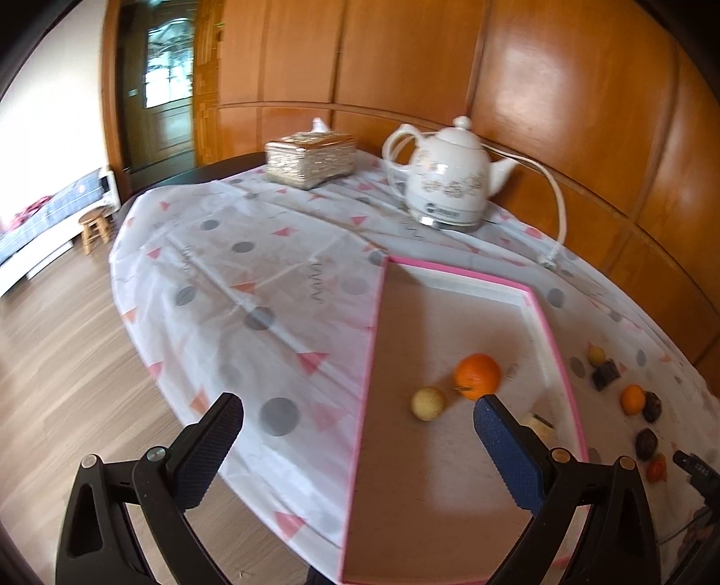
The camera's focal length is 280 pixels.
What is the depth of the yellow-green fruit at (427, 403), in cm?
20.0
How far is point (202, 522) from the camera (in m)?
0.15
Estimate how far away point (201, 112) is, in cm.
153.6
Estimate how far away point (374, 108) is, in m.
0.54
